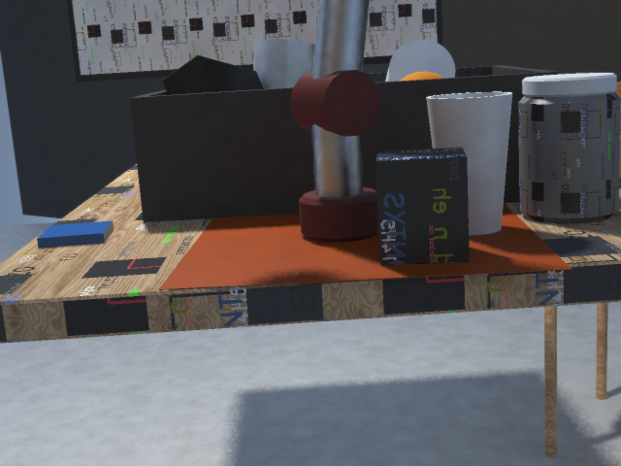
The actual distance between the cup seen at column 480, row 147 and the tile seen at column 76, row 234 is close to 35 centimeters.
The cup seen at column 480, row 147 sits 65 centimeters from the camera.
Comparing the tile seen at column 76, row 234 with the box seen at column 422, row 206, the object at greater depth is the tile.
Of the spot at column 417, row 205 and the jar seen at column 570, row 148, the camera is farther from the jar seen at column 570, row 148.
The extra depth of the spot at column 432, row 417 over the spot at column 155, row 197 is 142 centimeters.
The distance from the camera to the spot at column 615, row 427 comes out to 211 centimeters.
